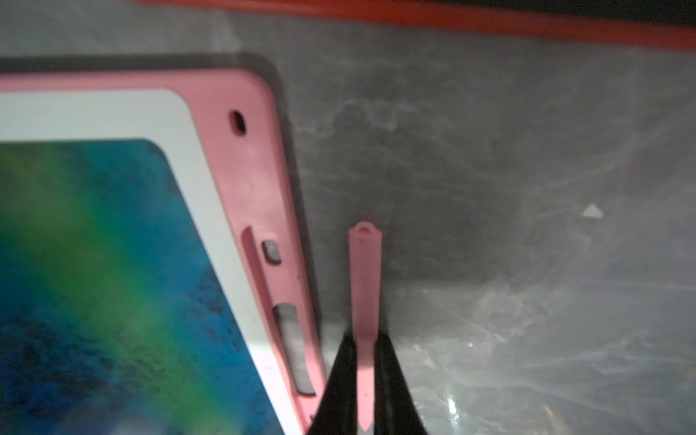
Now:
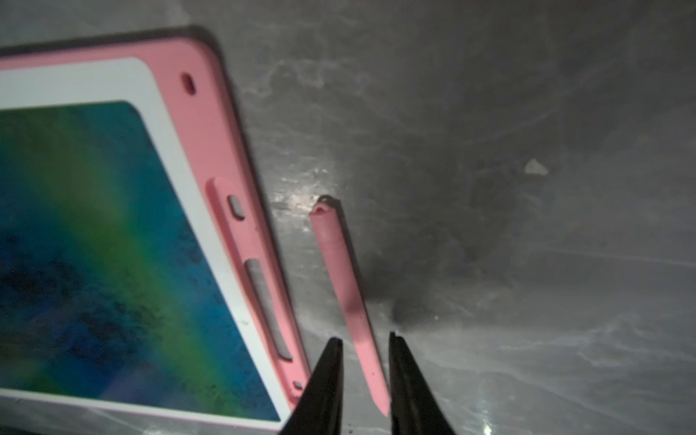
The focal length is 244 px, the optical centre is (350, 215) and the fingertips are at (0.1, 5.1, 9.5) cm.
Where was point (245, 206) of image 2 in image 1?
[287, 252]
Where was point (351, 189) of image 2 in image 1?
[406, 231]
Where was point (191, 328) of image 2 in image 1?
[200, 377]
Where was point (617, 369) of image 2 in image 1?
[622, 374]
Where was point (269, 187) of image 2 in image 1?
[314, 230]
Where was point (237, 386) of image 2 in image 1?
[247, 427]
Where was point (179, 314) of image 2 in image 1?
[186, 365]
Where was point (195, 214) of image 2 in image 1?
[223, 262]
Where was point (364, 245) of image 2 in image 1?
[410, 284]
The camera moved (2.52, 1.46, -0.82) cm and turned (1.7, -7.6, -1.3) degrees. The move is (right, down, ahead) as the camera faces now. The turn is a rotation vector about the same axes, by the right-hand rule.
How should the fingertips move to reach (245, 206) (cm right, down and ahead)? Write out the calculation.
In image 1: (287, 252)
Lens distortion: small
Without the rotation = (287, 252) rotated by (-1.7, 7.6, 1.3) degrees = (319, 257)
Shift in x = 319 - 245 = 74 px
Pixels from centre = 319 - 350 = -31 px
Depth = (focal length * move right - pixels from centre * move ahead) / shift = (244 * 2.52 - (-31) * (-0.82)) / 74 = (614.88 - 25.42) / 74 = 589.46 / 74 = 8.0 cm
Right of the camera = (x - centre x) * depth / focal length = (245 - 350) * 8.0 / 244 = -3.4 cm
Down from the camera = (y - centre y) * depth / focal length = (206 - 215) * 8.0 / 244 = -0.3 cm
Offset = (right, down, depth) - fingertips = (-3.4, -0.3, 8.0) - (0.1, 5.1, 9.5) = (-3.5, -5.4, -1.5) cm
Is that point where the fingertips would close? no
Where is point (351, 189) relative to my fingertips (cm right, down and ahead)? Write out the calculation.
In image 1: (406, 231)
Lens distortion: small
Without the rotation = (406, 231) rotated by (-1.7, 7.6, 1.3) degrees = (441, 241)
Shift in x = 441 - 351 = 90 px
Pixels from centre = 441 - 350 = 91 px
Depth = (focal length * move right - pixels from centre * move ahead) / shift = (244 * 2.52 - 91 * (-0.82)) / 90 = (614.88 - (-74.62)) / 90 = 689.5 / 90 = 7.7 cm
Right of the camera = (x - centre x) * depth / focal length = (351 - 350) * 7.7 / 244 = 0.0 cm
Down from the camera = (y - centre y) * depth / focal length = (189 - 215) * 7.7 / 244 = -0.8 cm
Offset = (right, down, depth) - fingertips = (0.0, -0.8, 7.7) - (0.1, 5.1, 9.5) = (-0.1, -5.9, -1.8) cm
Is that point where the fingertips would close? no
